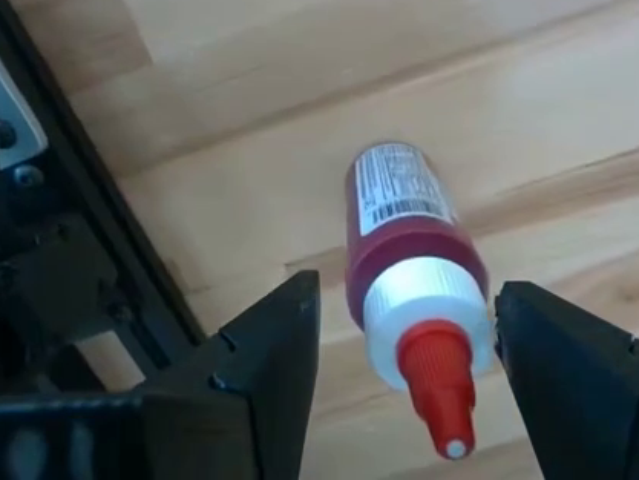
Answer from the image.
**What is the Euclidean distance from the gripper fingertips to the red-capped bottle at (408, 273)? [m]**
0.013 m

